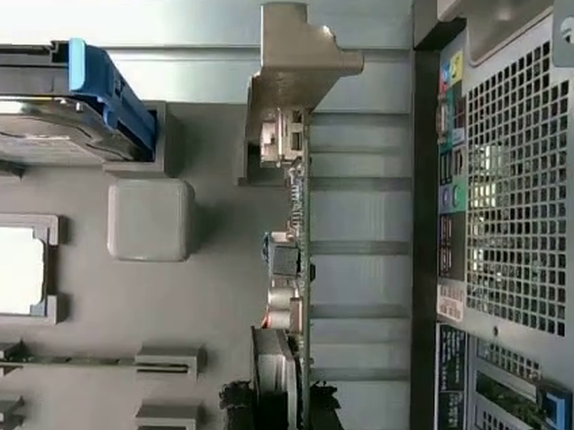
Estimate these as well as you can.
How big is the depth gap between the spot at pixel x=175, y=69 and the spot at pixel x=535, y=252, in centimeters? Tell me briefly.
About 11.5 centimeters.
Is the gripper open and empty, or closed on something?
It looks closed on the edge-on circuit card.
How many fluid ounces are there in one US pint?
There are 16 US fluid ounces in one US pint.
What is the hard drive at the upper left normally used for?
It is used to store a computer's data and files.
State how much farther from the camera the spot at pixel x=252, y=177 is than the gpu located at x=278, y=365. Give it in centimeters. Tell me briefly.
The spot at pixel x=252, y=177 sits 16.9 centimeters further back.
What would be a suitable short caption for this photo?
Gripper holding a computer card above a parts fixture
